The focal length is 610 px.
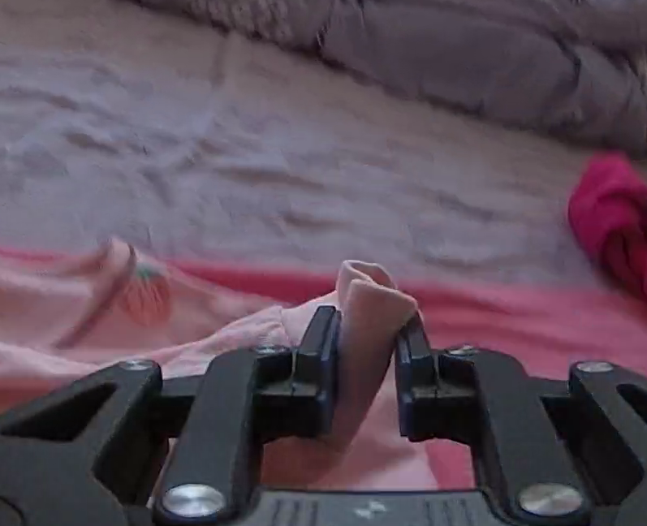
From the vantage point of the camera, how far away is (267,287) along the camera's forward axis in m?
0.320

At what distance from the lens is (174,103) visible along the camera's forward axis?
0.479 metres

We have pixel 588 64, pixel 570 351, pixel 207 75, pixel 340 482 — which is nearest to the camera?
pixel 340 482

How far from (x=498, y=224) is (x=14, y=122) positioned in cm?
40.3

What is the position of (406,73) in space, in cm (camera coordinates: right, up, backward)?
(10.3, 23.7, -72.9)

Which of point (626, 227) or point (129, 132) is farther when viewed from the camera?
point (626, 227)

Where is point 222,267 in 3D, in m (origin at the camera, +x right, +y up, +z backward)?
(-0.053, -0.003, -0.318)

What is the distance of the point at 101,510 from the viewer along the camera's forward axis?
6.1 centimetres

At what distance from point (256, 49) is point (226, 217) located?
35.8 cm

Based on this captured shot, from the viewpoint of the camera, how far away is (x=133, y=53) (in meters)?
0.531

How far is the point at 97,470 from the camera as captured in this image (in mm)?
70

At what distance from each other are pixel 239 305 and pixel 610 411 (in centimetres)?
22.4

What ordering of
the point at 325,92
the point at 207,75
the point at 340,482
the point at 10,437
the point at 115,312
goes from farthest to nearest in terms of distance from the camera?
the point at 325,92
the point at 207,75
the point at 115,312
the point at 340,482
the point at 10,437

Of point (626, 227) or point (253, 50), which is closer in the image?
point (626, 227)

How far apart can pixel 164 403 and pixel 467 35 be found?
73.9cm

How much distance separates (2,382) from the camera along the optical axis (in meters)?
0.198

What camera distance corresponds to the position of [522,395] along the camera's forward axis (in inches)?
3.43

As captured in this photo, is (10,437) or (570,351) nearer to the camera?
(10,437)

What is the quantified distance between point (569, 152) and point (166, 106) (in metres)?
0.558

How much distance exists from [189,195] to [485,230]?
254mm

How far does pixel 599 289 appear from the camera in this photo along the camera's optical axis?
0.487m

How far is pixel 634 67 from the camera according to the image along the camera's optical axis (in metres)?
0.821

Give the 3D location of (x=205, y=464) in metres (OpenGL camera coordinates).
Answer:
(-0.015, -0.026, -0.073)
